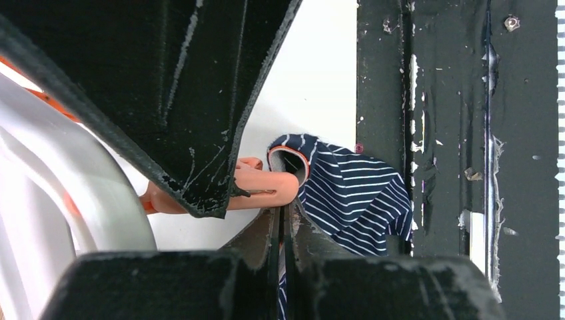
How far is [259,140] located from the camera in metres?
0.258

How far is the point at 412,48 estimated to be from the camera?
244 millimetres

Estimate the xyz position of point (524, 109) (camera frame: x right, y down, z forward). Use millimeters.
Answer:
(192, -41, 231)

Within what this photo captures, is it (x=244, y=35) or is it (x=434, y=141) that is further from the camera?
(x=434, y=141)

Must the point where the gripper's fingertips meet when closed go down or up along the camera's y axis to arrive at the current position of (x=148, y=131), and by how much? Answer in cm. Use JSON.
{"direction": "up", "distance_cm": 2.5}

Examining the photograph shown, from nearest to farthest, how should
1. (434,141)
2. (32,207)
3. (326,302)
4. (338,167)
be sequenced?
1. (326,302)
2. (32,207)
3. (338,167)
4. (434,141)

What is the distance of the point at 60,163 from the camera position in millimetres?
66

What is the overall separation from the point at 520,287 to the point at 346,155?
176 mm

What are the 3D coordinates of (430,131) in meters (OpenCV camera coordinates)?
(0.121, -0.025, 0.242)

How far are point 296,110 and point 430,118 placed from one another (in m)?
0.113

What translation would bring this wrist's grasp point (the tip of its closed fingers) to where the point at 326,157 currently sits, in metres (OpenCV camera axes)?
(0.032, -0.021, 0.070)

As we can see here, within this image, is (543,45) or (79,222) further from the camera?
(543,45)

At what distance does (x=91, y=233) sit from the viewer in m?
0.067

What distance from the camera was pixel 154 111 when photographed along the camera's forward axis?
6.2cm

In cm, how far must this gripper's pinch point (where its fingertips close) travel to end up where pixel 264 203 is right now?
3.8

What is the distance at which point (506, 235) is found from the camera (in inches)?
9.09

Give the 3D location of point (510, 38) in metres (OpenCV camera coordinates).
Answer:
(0.182, -0.100, 0.232)

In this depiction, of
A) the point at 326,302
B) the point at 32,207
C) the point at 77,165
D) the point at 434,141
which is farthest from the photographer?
the point at 434,141

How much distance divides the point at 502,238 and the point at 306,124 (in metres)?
0.186

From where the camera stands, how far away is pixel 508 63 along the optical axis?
23.2 cm

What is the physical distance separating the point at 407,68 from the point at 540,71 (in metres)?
0.102

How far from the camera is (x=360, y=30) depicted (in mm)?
253

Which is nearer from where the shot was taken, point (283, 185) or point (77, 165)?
point (77, 165)

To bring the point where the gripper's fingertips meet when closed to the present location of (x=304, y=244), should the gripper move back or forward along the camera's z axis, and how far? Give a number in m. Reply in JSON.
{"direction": "back", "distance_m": 0.068}

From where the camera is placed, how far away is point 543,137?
0.229 meters

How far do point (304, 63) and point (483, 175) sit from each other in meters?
0.177

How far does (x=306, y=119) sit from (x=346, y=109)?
35mm
